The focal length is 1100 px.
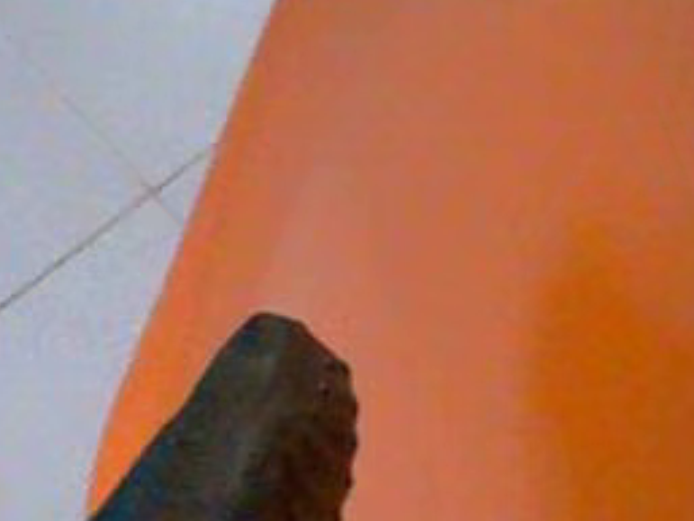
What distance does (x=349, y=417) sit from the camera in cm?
9.5

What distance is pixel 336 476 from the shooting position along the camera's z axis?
0.293 feet

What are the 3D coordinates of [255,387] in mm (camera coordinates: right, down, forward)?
(-7, 10, 87)

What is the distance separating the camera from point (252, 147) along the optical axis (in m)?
0.247

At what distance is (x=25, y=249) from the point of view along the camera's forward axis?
0.810 meters

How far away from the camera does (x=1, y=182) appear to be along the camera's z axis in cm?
82.8

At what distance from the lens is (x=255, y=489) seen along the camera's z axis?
0.075 meters

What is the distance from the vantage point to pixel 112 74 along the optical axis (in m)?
0.883

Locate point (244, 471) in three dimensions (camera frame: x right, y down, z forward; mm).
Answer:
(-7, 15, 76)

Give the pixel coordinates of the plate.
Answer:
(622, 209)

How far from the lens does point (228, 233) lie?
9.72 inches
